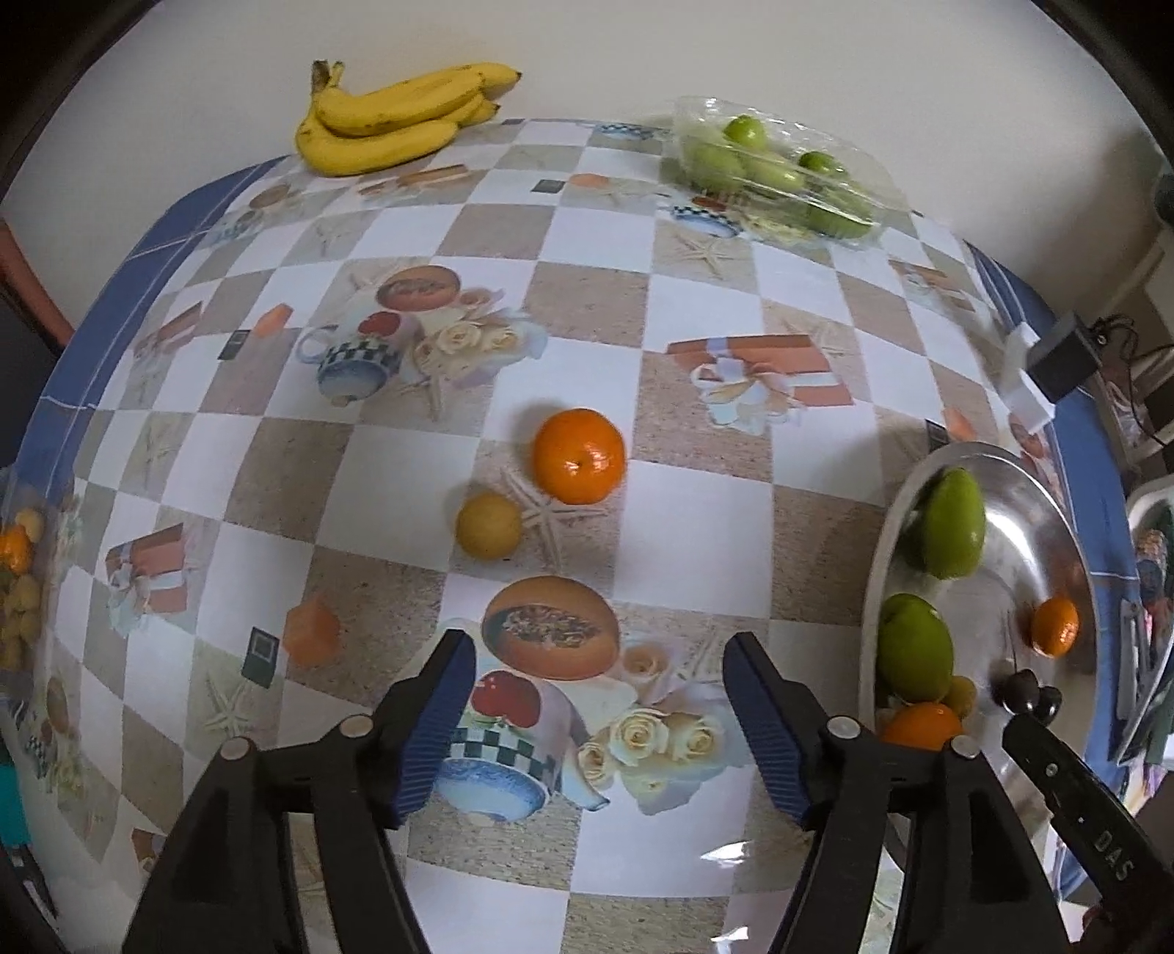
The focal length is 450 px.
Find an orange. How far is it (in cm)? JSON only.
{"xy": [580, 461], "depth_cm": 16.2}
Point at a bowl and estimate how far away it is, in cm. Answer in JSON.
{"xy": [841, 203], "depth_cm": 23.3}
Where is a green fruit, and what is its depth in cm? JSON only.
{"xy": [952, 521], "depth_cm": 15.9}
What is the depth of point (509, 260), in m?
0.233
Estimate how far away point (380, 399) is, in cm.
19.9
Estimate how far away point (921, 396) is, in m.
0.221
